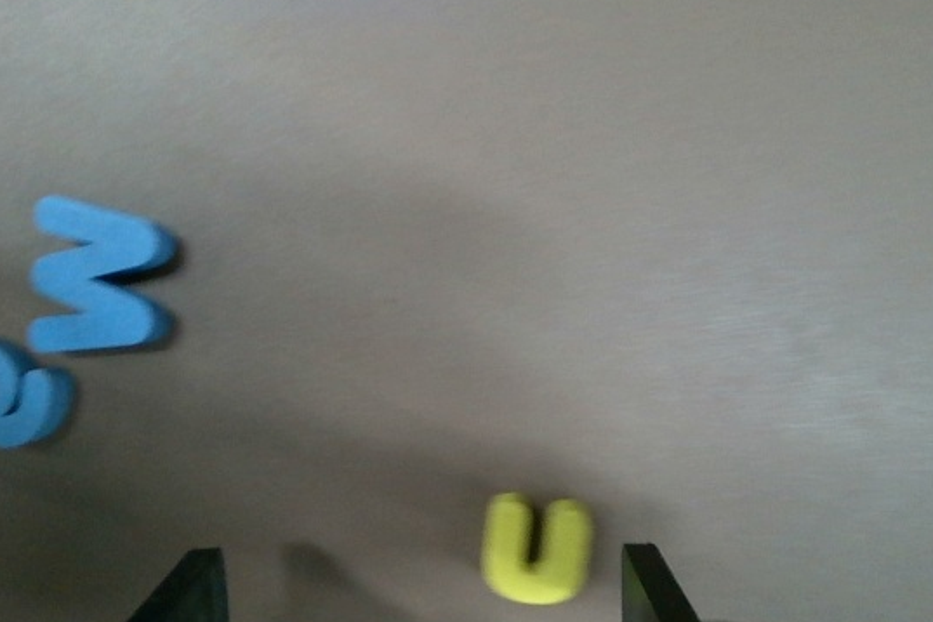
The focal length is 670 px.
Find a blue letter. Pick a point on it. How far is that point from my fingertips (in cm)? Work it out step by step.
Where the fingertips would meet: pixel (425, 555), depth ≈ 16.4 cm
Blue letter: pixel (115, 317), depth ≈ 16.2 cm
Ahead = object depth − fingertip depth = 16.2 − 16.4 = -0.2 cm
Right of the fingertips ≈ -7.5 cm
Down from the fingertips ≈ -5.8 cm
Total distance = √(ahead² + right² + down²) = √((-0.2)² + (-7.5)² + (-5.8)²) = 9.5 cm
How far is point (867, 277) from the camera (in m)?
0.161
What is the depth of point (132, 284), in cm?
17.1
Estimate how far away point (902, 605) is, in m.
0.164
